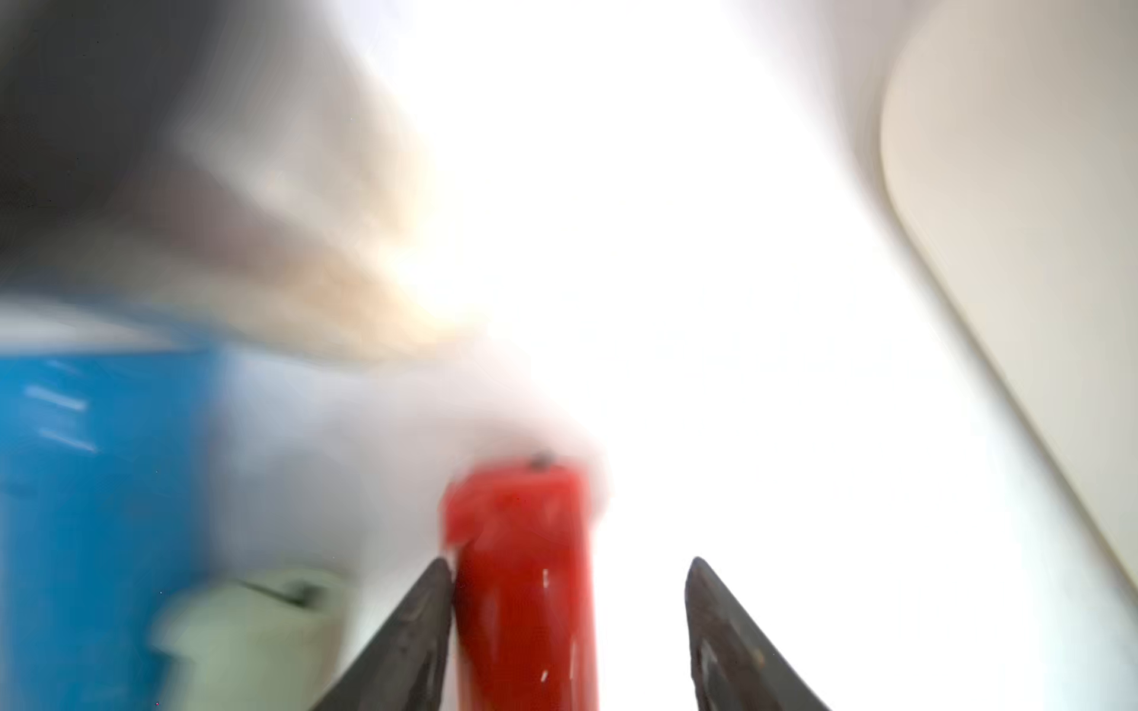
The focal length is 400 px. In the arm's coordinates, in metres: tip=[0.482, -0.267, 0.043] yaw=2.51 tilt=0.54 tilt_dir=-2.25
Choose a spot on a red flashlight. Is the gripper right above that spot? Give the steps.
Red flashlight: pixel (523, 585)
Where the gripper would land: (566, 573)
Error right in the picture ≈ -0.010 m
Error up in the picture ≈ 0.003 m
Picture right, in the arm's axes = (cos(yaw), sin(yaw)) = (cos(2.51), sin(2.51)) = (-0.807, 0.590)
Picture up, in the arm's axes = (-sin(yaw), cos(yaw)) = (-0.590, -0.807)
Move = error right × picture right + error up × picture up = -0.010 × (-0.807, 0.590) + 0.003 × (-0.590, -0.807) = (0.006, -0.008) m
Goal = tip + move = (0.482, -0.267) + (0.006, -0.008) = (0.488, -0.275) m
Length of the move = √(0.006² + (-0.008)²) = 0.010 m
Lined up (within 0.02 m)? 0.010 < 0.02, so yes
